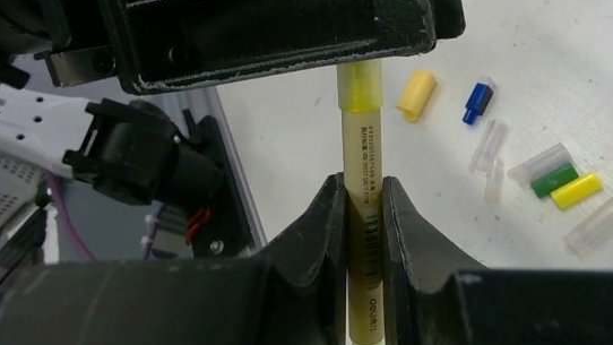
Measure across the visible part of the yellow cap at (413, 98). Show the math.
Actual size ~ 4.4 cm
Opposite edges: (404, 116), (428, 71)
Size in pixels = sqrt((428 - 404)**2 + (116 - 71)**2) = 51 px
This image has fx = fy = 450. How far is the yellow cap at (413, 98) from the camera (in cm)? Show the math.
Distance from the camera = focal length * actual size / size in pixels = 450 * 4.4 / 51 = 38.8 cm
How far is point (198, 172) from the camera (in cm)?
45.7
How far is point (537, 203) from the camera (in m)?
0.30
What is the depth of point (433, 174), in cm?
35.8
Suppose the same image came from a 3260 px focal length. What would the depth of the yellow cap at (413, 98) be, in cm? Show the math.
Distance from the camera = focal length * actual size / size in pixels = 3260 * 4.4 / 51 = 281.3 cm
